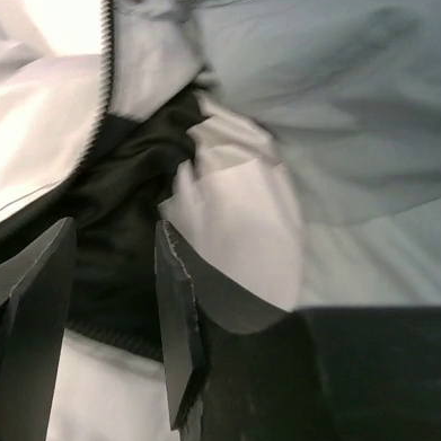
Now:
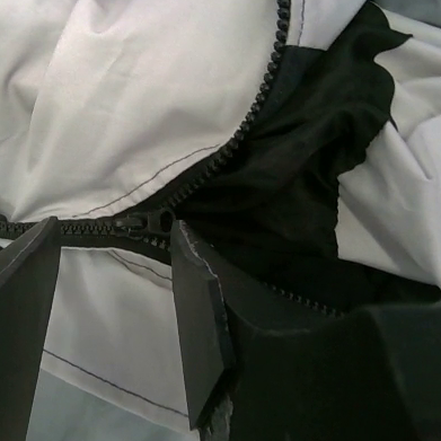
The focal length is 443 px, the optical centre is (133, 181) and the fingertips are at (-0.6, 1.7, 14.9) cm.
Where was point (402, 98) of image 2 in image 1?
[200, 157]
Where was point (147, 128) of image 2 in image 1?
[2, 167]
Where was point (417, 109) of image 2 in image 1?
[211, 165]
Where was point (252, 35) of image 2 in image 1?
[87, 104]
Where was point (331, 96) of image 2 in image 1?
[147, 152]
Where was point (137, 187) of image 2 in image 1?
out of view
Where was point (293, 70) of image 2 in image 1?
[116, 131]
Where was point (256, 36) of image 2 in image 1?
[90, 106]
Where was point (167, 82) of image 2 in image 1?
[20, 133]
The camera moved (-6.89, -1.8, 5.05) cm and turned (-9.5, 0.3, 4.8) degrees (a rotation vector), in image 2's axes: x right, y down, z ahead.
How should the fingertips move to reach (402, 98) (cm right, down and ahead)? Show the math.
Match in image 1: (200, 157)
Lens distortion: small
Without the rotation = (200, 157) rotated by (9.5, -0.3, -4.8) degrees = (194, 76)
Parallax in x = 194 - 402 = -208 px
Pixels from centre = 194 - 133 = 61 px
Depth = (focal length · move right - pixels from centre · move ahead) / parallax = (443 · (-6.89) - 61 · 5.05) / (-208) = (-3052.27 - 308.05) / (-208) = -3360.32 / (-208) = 16.2 cm
Right of the camera ≈ 10.0 cm
Down from the camera ≈ -3.1 cm
From the fingertips = (right, down, depth) - fingertips = (10.0, -3.1, 16.2) - (-0.6, 1.7, 14.9) = (10.6, -4.8, 1.3) cm
Between the fingers? no
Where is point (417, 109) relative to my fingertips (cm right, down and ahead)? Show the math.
Match in image 1: (211, 165)
Lens distortion: small
Without the rotation = (211, 165) rotated by (9.5, -0.3, -4.8) degrees = (205, 84)
Parallax in x = 205 - 417 = -212 px
Pixels from centre = 205 - 133 = 72 px
Depth = (focal length · move right - pixels from centre · move ahead) / parallax = (443 · (-6.89) - 72 · 5.05) / (-212) = (-3052.27 - 363.6) / (-212) = -3415.87 / (-212) = 16.1 cm
Right of the camera ≈ 10.5 cm
Down from the camera ≈ -2.6 cm
From the fingertips = (right, down, depth) - fingertips = (10.5, -2.6, 16.1) - (-0.6, 1.7, 14.9) = (11.1, -4.3, 1.2) cm
Between the fingers? no
